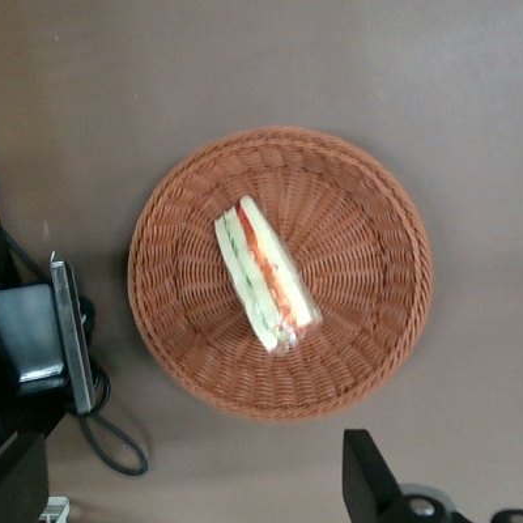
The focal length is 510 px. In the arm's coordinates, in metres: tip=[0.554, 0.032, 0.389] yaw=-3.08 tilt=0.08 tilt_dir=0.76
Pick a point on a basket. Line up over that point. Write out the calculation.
Basket: pixel (349, 225)
Spot straight below the gripper: (267, 253)
Offset right in the picture ~ 0.081 m
Offset up in the picture ~ 0.015 m
Picture right, in the arm's axes = (cos(yaw), sin(yaw)) = (cos(-3.08), sin(-3.08)) = (-0.998, -0.062)
Picture up, in the arm's axes = (-sin(yaw), cos(yaw)) = (0.062, -0.998)
Move = offset right * picture right + offset up * picture up = 0.081 * (-0.998, -0.062) + 0.015 * (0.062, -0.998) = (-0.080, -0.020) m
Target = tip + move = (0.554, 0.032) + (-0.080, -0.020) = (0.474, 0.012) m
Distance to move = sqrt((-0.080)**2 + (-0.020)**2) = 0.082 m
Lined up to begin with (within 0.02 m)? 0.082 >= 0.02, so no
